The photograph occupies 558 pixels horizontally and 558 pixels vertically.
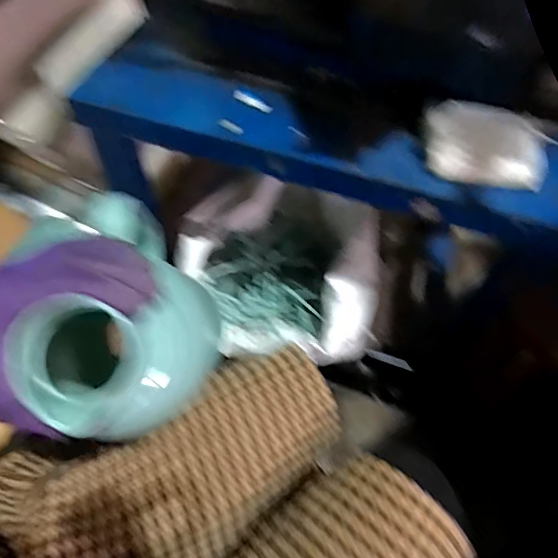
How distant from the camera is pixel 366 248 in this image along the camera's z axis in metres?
0.678

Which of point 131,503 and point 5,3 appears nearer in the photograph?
point 131,503

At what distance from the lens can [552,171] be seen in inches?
20.18

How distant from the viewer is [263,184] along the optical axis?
29.21 inches

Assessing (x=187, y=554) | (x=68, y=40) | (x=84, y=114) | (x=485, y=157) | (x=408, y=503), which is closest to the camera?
(x=408, y=503)

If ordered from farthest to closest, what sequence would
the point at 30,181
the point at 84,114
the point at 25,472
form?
the point at 30,181 > the point at 84,114 > the point at 25,472

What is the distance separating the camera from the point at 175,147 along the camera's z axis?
0.562m

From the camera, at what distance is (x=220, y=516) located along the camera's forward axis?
0.383 metres

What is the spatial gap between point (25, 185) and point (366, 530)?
103.4cm

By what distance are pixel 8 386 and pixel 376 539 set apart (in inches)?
10.98

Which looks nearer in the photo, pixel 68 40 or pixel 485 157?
pixel 485 157

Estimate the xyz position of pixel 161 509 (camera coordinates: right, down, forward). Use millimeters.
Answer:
(-96, 190, 366)

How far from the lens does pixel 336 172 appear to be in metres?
0.509

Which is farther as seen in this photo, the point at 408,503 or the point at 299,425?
the point at 299,425

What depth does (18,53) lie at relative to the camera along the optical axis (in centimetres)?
85.3

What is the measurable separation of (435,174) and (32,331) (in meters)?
0.425

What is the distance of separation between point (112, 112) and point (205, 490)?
438mm

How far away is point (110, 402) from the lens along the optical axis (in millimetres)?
283

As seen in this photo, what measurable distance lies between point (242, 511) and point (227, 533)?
0.024 m

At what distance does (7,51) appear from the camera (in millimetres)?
838

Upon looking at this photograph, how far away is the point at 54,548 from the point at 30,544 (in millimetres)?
18

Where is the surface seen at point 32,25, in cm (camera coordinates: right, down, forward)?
(-47.1, -48.3, 85.7)

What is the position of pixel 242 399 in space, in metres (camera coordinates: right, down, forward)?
(-0.033, 0.111, 0.409)
